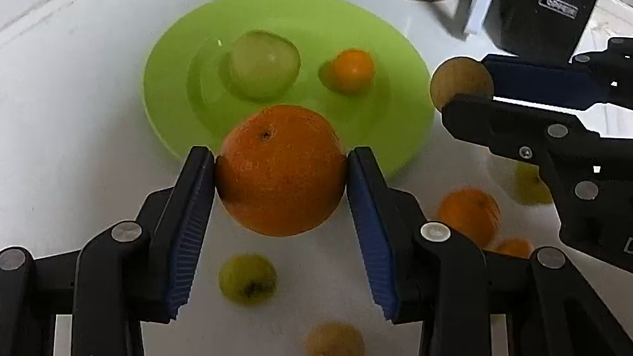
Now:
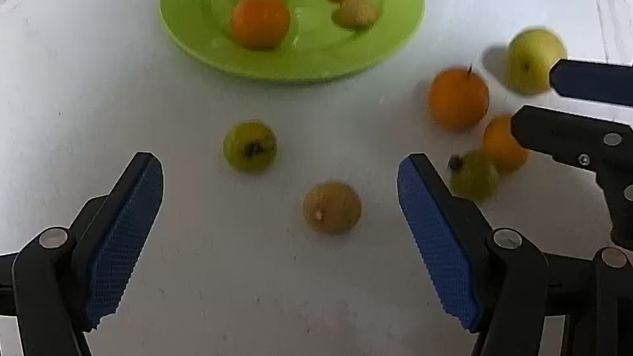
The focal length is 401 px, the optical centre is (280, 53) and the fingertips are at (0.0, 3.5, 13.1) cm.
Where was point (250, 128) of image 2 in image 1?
[248, 266]
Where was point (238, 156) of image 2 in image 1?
[236, 293]
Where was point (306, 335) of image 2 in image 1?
out of view
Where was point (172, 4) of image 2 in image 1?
[157, 87]
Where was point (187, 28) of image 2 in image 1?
[173, 123]
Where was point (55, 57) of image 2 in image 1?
[26, 133]
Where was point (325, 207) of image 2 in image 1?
[330, 355]
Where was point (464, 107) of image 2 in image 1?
[476, 226]
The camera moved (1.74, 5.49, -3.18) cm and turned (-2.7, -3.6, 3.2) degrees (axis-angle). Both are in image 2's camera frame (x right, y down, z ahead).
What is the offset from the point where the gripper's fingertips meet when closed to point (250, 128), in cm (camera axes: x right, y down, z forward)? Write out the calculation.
In image 1: (248, 266)
Lens distortion: too large to triangulate
Estimated depth ~ 21.5 cm
Right of the camera = (x - centre x) * depth / focal length = (250 - 280) * 21.5 / 401 = -1.6 cm
Down from the camera = (y - centre y) * depth / focal length = (128 - 53) * 21.5 / 401 = 4.0 cm
From the fingertips = (right, down, depth) - fingertips = (-1.6, 4.0, 21.5) - (0.0, 3.5, 13.1) = (-1.6, 0.5, 8.4) cm
Between the fingers? no
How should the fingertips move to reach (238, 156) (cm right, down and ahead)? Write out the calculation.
In image 1: (236, 293)
Lens distortion: too large to triangulate
Estimated depth ~ 20.8 cm
Right of the camera ~ -2.2 cm
Down from the camera ~ 5.5 cm
From the fingertips = (right, down, depth) - fingertips = (-2.2, 5.5, 20.8) - (0.0, 3.5, 13.1) = (-2.2, 2.0, 7.7) cm
Between the fingers? no
